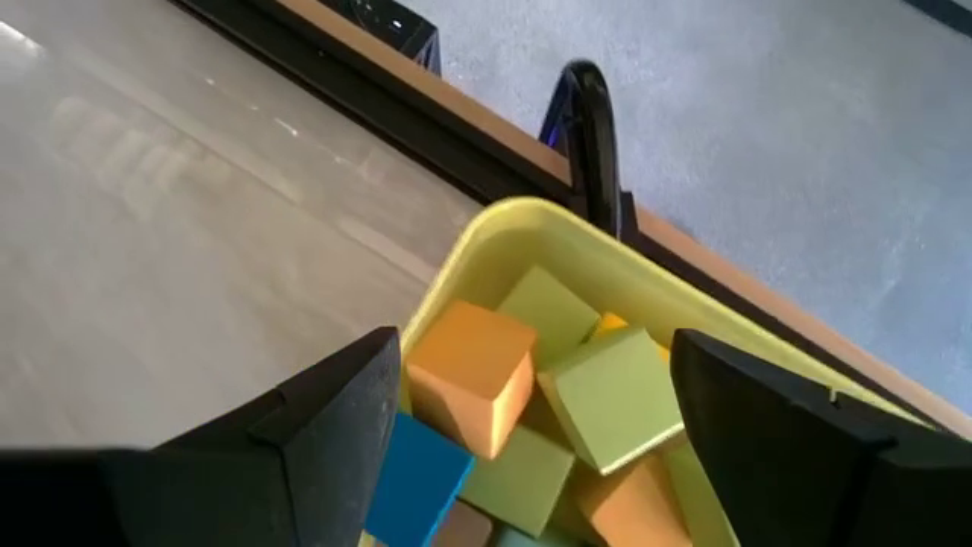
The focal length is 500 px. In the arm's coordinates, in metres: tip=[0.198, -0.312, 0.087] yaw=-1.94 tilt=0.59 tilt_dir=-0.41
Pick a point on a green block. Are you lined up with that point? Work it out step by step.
Green block: pixel (605, 386)
Going straight down, the gripper lands at: (518, 365)
Gap right in the image ≈ 0.023 m
Gap up in the image ≈ -0.006 m
Image right, in the arm's axes = (cos(yaw), sin(yaw)) = (cos(-1.94), sin(-1.94)) = (-0.361, -0.933)
Image up, in the arm's axes = (-sin(yaw), cos(yaw)) = (0.933, -0.361)
Move = gap right * image right + gap up * image up = 0.023 * (-0.361, -0.933) + (-0.006) * (0.933, -0.361) = (-0.014, -0.019) m
Goal = tip + move = (0.198, -0.312) + (-0.014, -0.019) = (0.184, -0.331) m
Length of the move = sqrt((-0.014)^2 + (-0.019)^2) = 0.024 m
Lined up (within 0.02 m)? 0.024 >= 0.02, so no
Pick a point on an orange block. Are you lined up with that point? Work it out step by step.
Orange block: pixel (471, 362)
Going straight down, the gripper lands at: (518, 365)
Gap right in the image ≈ -0.012 m
Gap up in the image ≈ 0.001 m
Image right, in the arm's axes = (cos(yaw), sin(yaw)) = (cos(-1.94), sin(-1.94)) = (-0.361, -0.933)
Image up, in the arm's axes = (-sin(yaw), cos(yaw)) = (0.933, -0.361)
Move = gap right * image right + gap up * image up = -0.012 * (-0.361, -0.933) + 0.001 * (0.933, -0.361) = (0.005, 0.011) m
Goal = tip + move = (0.198, -0.312) + (0.005, 0.011) = (0.203, -0.301) m
Length of the move = sqrt(0.005^2 + 0.011^2) = 0.012 m
Lined up (within 0.02 m)? 0.012 < 0.02, so yes
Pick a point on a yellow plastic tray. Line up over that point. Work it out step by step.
Yellow plastic tray: pixel (524, 234)
Going straight down, the gripper lands at: (518, 365)
Gap right in the image ≈ 0.004 m
Gap up in the image ≈ 0.040 m
Image right, in the arm's axes = (cos(yaw), sin(yaw)) = (cos(-1.94), sin(-1.94)) = (-0.361, -0.933)
Image up, in the arm's axes = (-sin(yaw), cos(yaw)) = (0.933, -0.361)
Move = gap right * image right + gap up * image up = 0.004 * (-0.361, -0.933) + 0.040 * (0.933, -0.361) = (0.036, -0.018) m
Goal = tip + move = (0.198, -0.312) + (0.036, -0.018) = (0.234, -0.330) m
Length of the move = sqrt(0.036^2 + (-0.018)^2) = 0.040 m
Lined up before the move (within 0.02 m)? 0.040 >= 0.02, so no
